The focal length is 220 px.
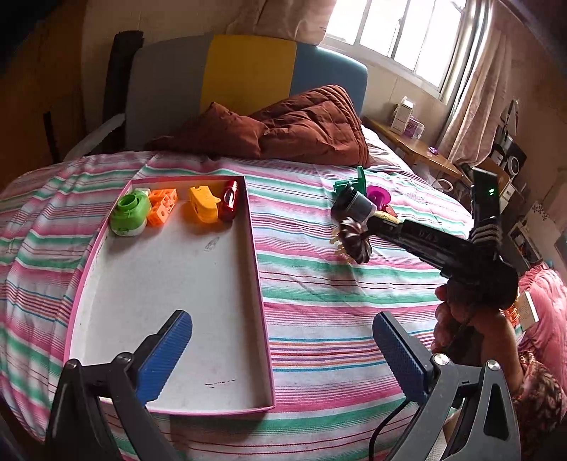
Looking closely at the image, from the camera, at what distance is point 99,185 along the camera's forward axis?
297 millimetres

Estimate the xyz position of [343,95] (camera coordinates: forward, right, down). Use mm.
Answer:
(557, 202, -491)

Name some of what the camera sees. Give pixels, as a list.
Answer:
- pink-rimmed tray [256, 295]

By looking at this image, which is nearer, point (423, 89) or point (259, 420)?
point (259, 420)

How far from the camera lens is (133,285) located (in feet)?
0.640

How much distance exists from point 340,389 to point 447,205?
669 millimetres

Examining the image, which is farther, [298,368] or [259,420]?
[298,368]

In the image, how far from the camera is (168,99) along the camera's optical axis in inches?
26.97

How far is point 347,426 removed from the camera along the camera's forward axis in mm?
142

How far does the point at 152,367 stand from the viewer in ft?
0.211

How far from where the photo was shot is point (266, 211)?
318 mm

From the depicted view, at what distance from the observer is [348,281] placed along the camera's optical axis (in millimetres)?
264

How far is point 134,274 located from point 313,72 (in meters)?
1.002

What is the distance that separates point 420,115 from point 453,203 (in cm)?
107.8

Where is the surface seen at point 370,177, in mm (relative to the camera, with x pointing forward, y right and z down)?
(497, 225, -179)

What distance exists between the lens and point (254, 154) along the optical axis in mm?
405

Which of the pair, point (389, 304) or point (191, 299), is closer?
point (191, 299)

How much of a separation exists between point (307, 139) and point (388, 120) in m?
1.189
